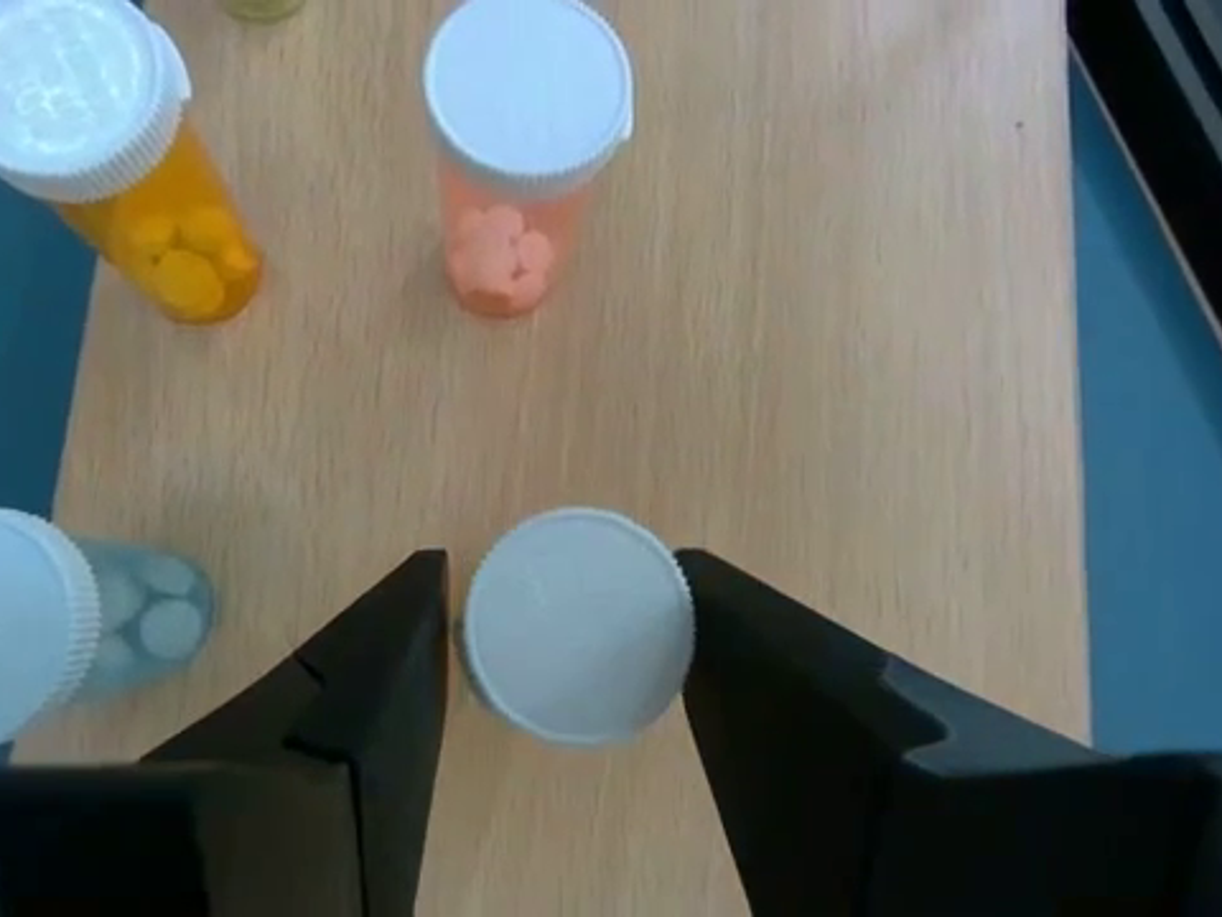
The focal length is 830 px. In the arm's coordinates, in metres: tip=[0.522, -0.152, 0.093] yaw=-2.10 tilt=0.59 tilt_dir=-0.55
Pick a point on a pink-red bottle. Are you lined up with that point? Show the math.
Pink-red bottle: at (525, 75)
Going straight down, the gripper lands at: (568, 604)
Gap right in the picture ≈ -0.006 m
Gap up in the picture ≈ 0.068 m
Picture right, in the arm's axes = (cos(yaw), sin(yaw)) = (cos(-2.10), sin(-2.10)) = (-0.505, -0.863)
Picture up, in the arm's axes = (-sin(yaw), cos(yaw)) = (0.863, -0.505)
Move = gap right × picture right + gap up × picture up = -0.006 × (-0.505, -0.863) + 0.068 × (0.863, -0.505) = (0.062, -0.029) m
Goal = tip + move = (0.522, -0.152) + (0.062, -0.029) = (0.584, -0.181) m
Distance to move = √(0.062² + (-0.029)²) = 0.068 m
Lined up (within 0.02 m)? 0.068 ≥ 0.02, so no
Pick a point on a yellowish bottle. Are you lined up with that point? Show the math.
Yellowish bottle: at (67, 80)
Going straight down, the gripper lands at: (568, 604)
Gap right in the picture ≈ -0.061 m
Gap up in the picture ≈ 0.061 m
Picture right, in the arm's axes = (cos(yaw), sin(yaw)) = (cos(-2.10), sin(-2.10)) = (-0.505, -0.863)
Picture up, in the arm's axes = (-sin(yaw), cos(yaw)) = (0.863, -0.505)
Move = gap right × picture right + gap up × picture up = -0.061 × (-0.505, -0.863) + 0.061 × (0.863, -0.505) = (0.083, 0.022) m
Goal = tip + move = (0.522, -0.152) + (0.083, 0.022) = (0.605, -0.130) m
Distance to move = √(0.083² + 0.022²) = 0.086 m
Lined up (within 0.02 m)? 0.086 ≥ 0.02, so no
